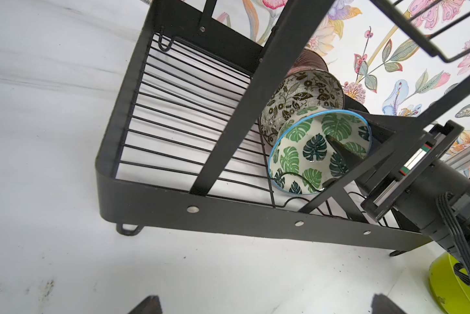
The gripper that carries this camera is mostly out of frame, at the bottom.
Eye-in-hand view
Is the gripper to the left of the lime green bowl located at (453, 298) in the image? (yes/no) yes
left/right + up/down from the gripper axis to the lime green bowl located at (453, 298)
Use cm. Shift 27.3 cm right and 19.1 cm down.
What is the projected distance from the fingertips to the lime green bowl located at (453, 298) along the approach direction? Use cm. Estimated 14.9 cm.
